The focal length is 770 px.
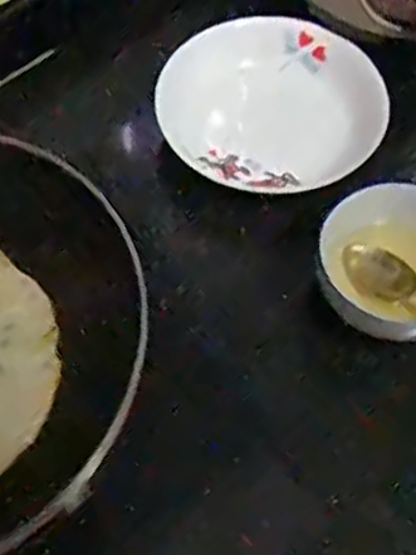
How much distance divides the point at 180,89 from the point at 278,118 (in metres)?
0.09

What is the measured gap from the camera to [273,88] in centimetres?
72.7

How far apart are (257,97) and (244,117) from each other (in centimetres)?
2.8

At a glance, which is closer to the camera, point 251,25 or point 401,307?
point 401,307

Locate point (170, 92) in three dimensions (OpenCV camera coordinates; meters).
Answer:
(-0.034, -0.158, 0.686)

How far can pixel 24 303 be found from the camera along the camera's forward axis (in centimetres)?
49.4

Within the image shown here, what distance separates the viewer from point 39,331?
0.48 m

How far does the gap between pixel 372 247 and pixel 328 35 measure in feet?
0.72

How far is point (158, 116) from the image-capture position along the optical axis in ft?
2.23

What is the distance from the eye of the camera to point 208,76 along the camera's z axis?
2.296 ft

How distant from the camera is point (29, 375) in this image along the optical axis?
467 mm

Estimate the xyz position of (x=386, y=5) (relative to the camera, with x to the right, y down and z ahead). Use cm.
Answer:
(14.8, -22.5, 68.8)

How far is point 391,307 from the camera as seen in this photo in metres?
0.62

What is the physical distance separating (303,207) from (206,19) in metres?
0.21

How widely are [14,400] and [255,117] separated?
1.203 feet

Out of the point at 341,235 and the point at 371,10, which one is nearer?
the point at 341,235

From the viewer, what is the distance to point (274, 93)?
0.72 meters

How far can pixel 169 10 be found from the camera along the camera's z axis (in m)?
0.71

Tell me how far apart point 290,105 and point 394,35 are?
102mm

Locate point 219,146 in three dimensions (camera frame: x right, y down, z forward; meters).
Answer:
(0.009, -0.114, 0.699)

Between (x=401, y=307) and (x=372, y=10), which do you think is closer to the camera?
(x=401, y=307)
